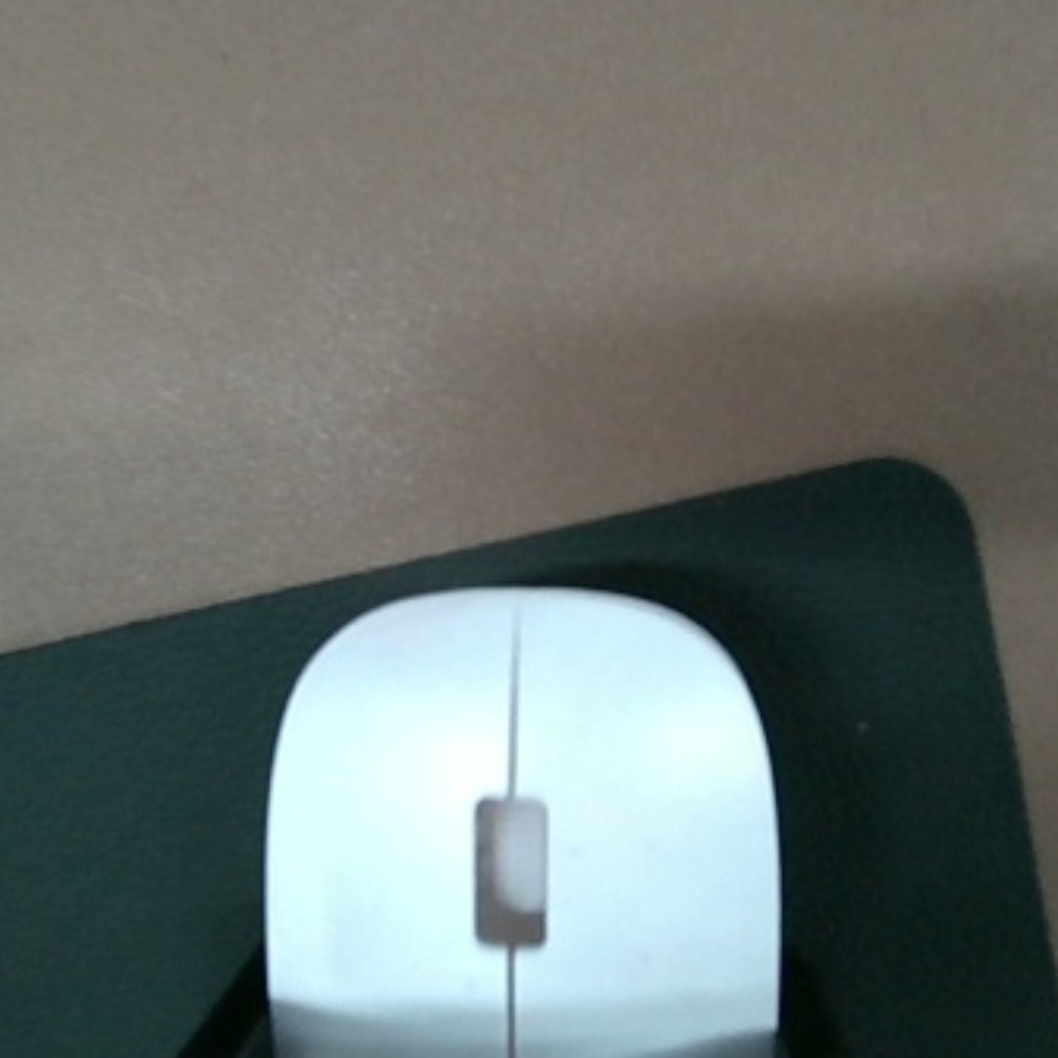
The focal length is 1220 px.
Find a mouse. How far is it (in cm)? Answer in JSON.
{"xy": [522, 839], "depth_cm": 13.0}
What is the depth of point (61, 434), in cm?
15.8
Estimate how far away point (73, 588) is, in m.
0.161
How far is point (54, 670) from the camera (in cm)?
16.2
